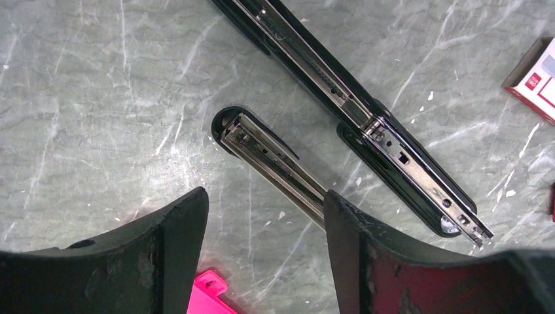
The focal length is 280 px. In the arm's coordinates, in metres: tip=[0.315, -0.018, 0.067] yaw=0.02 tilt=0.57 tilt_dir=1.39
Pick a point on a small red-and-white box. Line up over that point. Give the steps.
Small red-and-white box: pixel (529, 83)
Going straight down, the gripper lands at: (260, 167)
Gap right in the image ~ 0.194 m
Gap up in the image ~ 0.053 m
Image right, in the arm's axes = (cos(yaw), sin(yaw)) = (cos(0.02), sin(0.02)) = (1.000, 0.020)
Image up, in the arm's axes = (-sin(yaw), cos(yaw)) = (-0.020, 1.000)
Move = gap right * image right + gap up * image up = 0.194 * (1.000, 0.020) + 0.053 * (-0.020, 1.000) = (0.193, 0.057) m
Target = tip + move = (0.315, -0.018) + (0.193, 0.057) = (0.508, 0.039) m
Length of the move = sqrt(0.193**2 + 0.057**2) = 0.201 m
Lined up before the move (within 0.02 m)? 0.201 >= 0.02, so no
